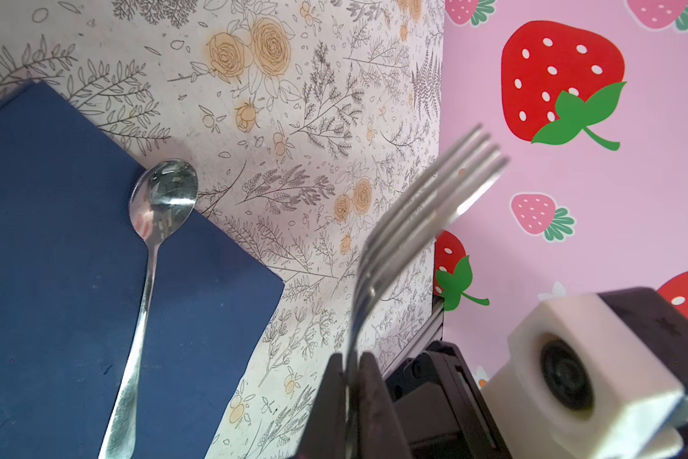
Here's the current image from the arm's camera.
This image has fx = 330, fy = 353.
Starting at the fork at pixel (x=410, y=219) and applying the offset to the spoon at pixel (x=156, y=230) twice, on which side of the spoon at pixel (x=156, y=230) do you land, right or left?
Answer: left
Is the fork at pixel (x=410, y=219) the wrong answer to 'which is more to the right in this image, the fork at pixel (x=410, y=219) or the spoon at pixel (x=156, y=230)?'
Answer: no
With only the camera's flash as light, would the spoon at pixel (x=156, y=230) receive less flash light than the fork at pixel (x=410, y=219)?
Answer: yes
